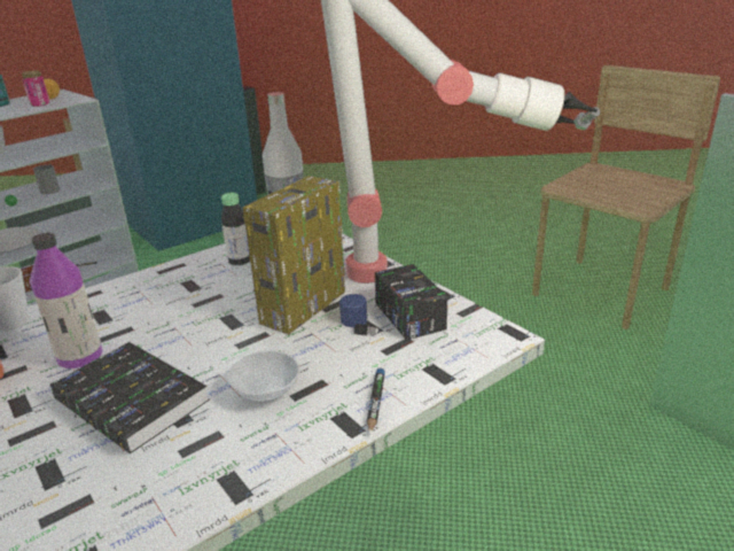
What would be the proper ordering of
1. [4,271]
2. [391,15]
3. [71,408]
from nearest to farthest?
1. [71,408]
2. [391,15]
3. [4,271]

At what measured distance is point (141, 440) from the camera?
77.9 cm

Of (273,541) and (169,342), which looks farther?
(273,541)

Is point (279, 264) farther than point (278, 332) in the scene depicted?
No

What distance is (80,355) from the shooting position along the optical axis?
925 mm

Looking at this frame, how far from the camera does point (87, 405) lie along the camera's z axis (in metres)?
0.815

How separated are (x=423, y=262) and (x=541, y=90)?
186.7 cm

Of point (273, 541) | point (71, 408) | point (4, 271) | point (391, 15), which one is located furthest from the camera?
point (273, 541)

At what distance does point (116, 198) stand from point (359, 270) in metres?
1.713

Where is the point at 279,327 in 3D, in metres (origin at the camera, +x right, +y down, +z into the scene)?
(-0.141, 0.084, 0.993)

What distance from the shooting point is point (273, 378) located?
886 millimetres

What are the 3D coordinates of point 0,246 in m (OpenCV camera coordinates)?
(-1.390, -0.111, 2.349)

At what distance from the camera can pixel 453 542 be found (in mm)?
1526

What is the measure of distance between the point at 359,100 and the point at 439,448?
3.789 feet

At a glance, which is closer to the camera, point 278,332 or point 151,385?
point 151,385

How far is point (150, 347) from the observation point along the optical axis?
97.3cm

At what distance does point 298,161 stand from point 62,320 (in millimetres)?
528

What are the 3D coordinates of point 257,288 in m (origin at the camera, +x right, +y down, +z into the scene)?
(-0.174, 0.021, 0.982)

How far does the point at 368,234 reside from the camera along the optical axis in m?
1.097

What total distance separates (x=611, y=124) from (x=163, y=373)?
216.0 cm

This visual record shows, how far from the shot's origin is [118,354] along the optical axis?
916mm

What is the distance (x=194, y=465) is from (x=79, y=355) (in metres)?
0.303

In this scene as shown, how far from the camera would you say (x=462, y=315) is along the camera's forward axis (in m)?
1.024
